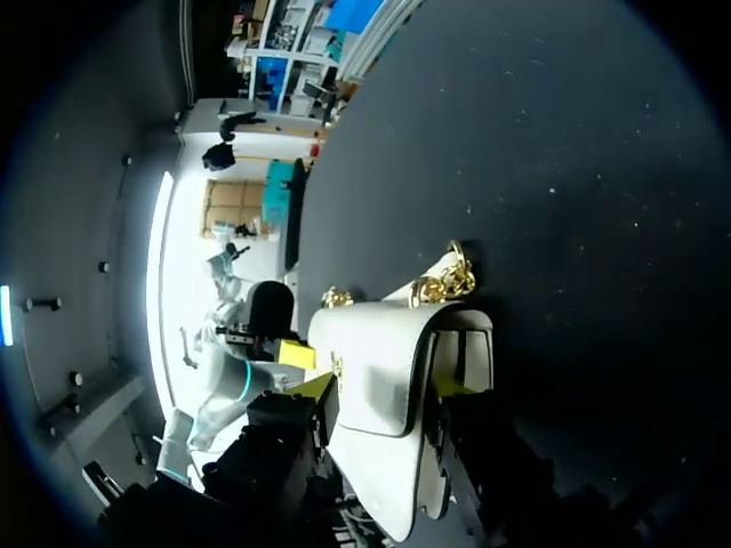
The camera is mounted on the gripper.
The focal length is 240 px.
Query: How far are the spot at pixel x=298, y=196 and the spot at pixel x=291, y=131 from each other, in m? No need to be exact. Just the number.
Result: 2.28
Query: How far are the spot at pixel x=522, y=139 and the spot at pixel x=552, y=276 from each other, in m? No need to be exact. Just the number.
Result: 0.07
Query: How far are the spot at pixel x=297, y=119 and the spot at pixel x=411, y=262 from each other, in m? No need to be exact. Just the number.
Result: 3.65
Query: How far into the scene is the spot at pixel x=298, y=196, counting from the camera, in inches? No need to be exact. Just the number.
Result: 51
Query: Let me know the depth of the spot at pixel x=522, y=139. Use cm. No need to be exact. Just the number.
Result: 9
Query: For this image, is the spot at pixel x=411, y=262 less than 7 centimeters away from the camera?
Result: No
